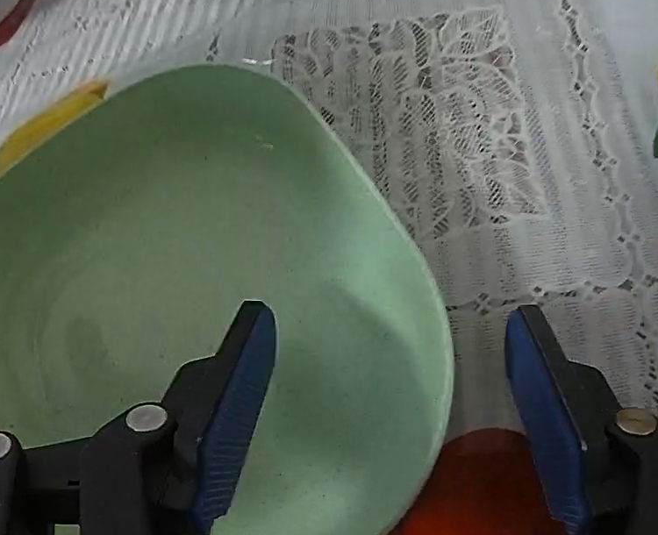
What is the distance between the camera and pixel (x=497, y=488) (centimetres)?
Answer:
Its depth is about 11.4 cm.
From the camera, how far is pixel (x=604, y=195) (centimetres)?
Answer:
Approximately 13.4 cm.
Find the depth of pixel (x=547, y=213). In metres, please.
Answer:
It's roughly 0.136 m from the lens.
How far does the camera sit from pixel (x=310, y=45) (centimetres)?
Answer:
Somewhere near 17.8 cm.
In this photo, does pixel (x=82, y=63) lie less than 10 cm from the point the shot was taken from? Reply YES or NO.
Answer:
NO
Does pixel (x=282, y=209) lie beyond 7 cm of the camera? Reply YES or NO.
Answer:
YES
